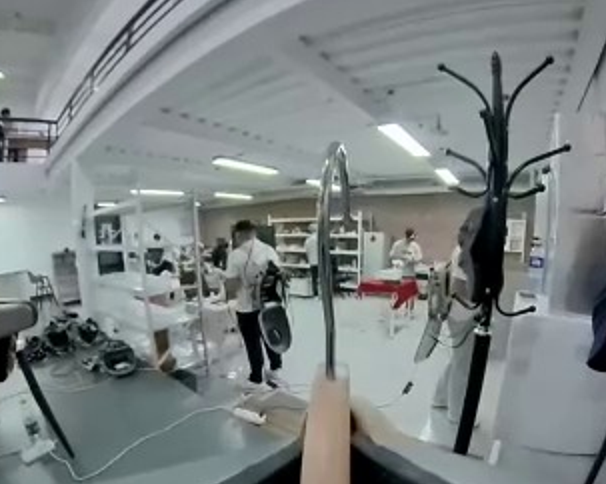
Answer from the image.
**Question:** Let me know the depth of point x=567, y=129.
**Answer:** Approx. 75 centimeters

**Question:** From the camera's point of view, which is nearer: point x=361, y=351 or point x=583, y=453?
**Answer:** Point x=583, y=453

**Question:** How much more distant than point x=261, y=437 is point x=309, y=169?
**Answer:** Approx. 364 centimeters

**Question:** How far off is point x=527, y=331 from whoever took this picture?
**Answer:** Approx. 79 centimeters

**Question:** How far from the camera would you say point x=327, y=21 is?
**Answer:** Approx. 145 centimeters

